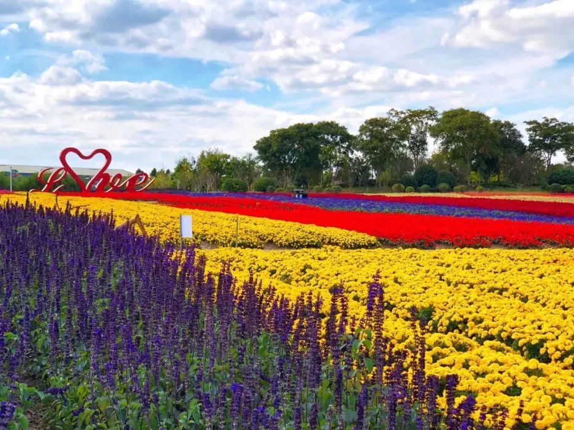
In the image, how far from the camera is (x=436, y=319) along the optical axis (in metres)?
6.27

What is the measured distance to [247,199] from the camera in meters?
26.2

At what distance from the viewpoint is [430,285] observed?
24.5 feet

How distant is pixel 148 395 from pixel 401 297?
4.08m

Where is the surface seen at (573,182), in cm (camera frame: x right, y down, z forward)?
(2090, -240, 4783)

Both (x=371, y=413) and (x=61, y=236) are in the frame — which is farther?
(x=61, y=236)

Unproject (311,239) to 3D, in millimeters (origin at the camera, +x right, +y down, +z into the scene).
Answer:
(490, 478, 12890)

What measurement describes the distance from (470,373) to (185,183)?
4989 centimetres

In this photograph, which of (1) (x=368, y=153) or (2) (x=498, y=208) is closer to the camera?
(2) (x=498, y=208)

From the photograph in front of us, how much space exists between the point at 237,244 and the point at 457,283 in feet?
17.4

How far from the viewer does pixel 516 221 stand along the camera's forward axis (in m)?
17.0

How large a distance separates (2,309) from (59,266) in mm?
2095

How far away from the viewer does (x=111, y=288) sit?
229 inches

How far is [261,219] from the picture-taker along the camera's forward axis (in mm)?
16009

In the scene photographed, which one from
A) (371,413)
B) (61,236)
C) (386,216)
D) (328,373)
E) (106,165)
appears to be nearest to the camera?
(371,413)

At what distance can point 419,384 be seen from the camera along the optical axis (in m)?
3.35

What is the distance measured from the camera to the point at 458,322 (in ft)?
20.8

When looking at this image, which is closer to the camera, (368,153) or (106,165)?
(106,165)

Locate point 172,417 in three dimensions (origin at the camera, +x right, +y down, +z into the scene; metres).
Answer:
(-0.63, 1.11, 3.56)

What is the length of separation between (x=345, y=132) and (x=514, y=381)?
59335 mm

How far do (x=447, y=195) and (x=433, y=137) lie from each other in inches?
888

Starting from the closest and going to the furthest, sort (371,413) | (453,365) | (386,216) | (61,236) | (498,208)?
(371,413), (453,365), (61,236), (386,216), (498,208)

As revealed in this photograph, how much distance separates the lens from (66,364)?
447cm
